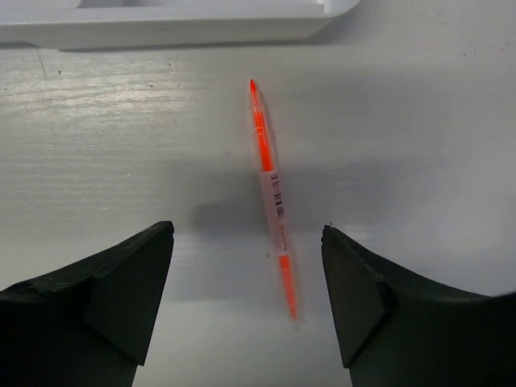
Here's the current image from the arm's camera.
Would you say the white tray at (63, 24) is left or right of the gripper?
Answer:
left
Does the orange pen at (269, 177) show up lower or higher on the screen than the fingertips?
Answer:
higher
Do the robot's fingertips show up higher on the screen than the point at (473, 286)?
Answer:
yes
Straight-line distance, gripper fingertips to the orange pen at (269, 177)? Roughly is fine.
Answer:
3 centimetres
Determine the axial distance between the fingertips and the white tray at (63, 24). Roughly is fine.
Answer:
4 centimetres
